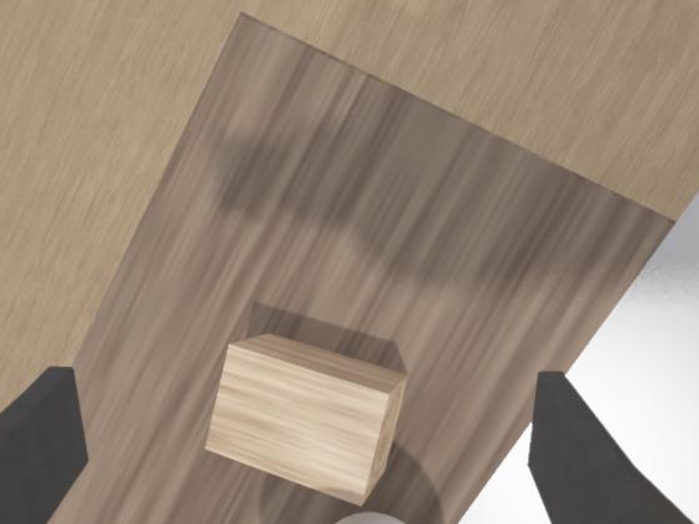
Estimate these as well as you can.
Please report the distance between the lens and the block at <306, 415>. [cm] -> That's 22cm.
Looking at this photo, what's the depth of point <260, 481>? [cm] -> I'd say 27cm.
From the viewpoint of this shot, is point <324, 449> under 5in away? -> No.
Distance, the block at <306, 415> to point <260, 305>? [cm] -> My estimate is 6cm.
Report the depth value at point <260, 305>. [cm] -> 27cm or so.
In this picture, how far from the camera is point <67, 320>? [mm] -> Maybe 1262mm.
